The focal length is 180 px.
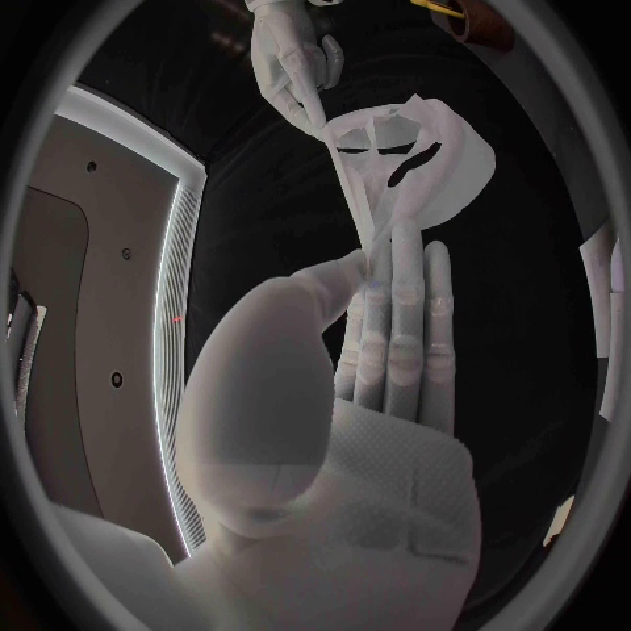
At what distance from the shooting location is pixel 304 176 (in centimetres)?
67.4

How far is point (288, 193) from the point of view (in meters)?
0.712

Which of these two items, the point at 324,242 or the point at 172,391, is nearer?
the point at 324,242

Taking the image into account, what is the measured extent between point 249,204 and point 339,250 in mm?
602

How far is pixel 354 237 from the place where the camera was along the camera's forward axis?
0.556 meters

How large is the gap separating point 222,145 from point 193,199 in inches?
16.38

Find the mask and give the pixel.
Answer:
[400,157]

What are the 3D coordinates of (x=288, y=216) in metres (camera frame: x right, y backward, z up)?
(-0.118, -0.698, 0.334)

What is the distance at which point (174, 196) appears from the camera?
96.9cm

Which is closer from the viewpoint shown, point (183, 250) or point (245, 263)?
point (245, 263)

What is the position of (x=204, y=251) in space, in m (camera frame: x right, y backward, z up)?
(-0.781, -1.073, 0.360)

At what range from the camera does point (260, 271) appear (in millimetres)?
754

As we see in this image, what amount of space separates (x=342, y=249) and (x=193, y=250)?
4.037 feet

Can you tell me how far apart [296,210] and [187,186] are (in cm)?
112.6

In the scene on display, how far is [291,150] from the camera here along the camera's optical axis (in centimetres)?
72.9

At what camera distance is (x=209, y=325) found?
3.140 feet

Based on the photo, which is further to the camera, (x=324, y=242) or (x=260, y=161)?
(x=260, y=161)

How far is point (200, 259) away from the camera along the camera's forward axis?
1093mm
